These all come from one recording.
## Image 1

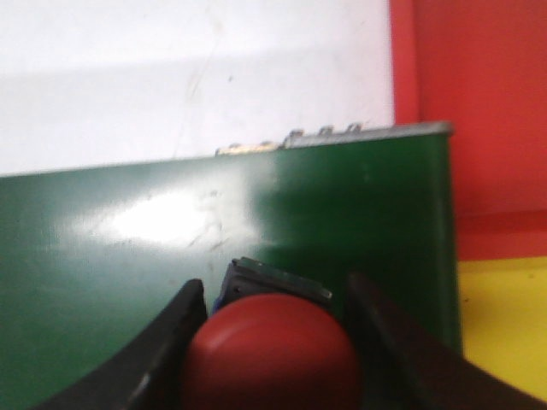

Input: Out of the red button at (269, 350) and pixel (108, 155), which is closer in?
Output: red button at (269, 350)
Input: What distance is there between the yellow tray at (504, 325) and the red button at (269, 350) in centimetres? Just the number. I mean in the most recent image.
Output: 22.5
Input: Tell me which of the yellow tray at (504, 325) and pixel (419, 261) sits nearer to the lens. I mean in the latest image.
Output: pixel (419, 261)
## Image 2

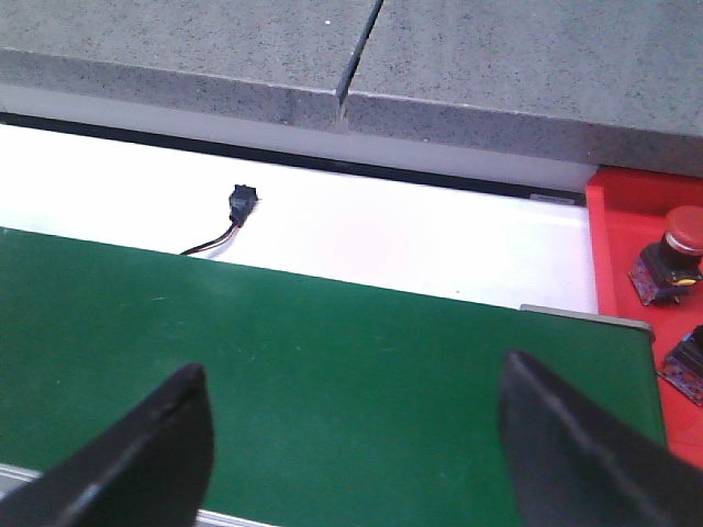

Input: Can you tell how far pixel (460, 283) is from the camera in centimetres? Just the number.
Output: 43.1
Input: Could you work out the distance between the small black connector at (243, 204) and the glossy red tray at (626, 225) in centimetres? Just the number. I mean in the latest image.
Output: 33.0
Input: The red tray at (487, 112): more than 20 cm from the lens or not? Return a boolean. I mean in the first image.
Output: true
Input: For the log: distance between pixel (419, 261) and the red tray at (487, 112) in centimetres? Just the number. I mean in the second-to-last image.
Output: 12.4
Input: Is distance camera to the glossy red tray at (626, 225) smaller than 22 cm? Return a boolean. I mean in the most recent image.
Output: false
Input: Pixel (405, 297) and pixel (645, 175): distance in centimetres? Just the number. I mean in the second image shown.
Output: 24.5
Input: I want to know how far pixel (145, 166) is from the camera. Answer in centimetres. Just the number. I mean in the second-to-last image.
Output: 20.0
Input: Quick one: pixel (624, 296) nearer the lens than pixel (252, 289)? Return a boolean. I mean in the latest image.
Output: false
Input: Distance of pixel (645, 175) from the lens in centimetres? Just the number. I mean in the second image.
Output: 44.0
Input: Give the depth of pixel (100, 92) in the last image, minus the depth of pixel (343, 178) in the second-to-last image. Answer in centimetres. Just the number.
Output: 30.5
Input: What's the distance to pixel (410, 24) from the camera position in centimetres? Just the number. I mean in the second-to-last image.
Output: 23.9
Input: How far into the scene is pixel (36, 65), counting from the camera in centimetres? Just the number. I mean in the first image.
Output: 28.1
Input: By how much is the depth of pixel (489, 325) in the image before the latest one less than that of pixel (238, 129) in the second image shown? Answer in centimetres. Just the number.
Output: 25.9
